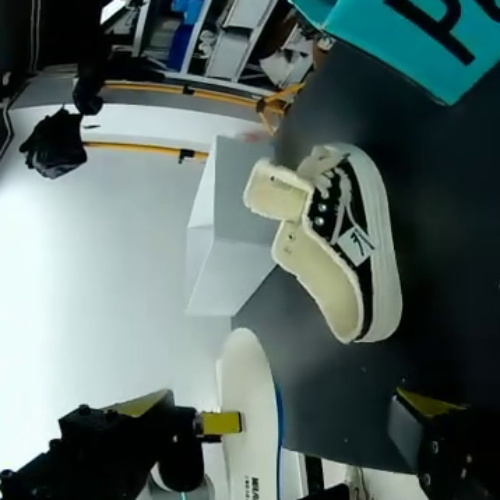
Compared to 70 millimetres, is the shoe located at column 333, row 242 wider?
yes
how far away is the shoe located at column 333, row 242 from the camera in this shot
approx. 274 millimetres
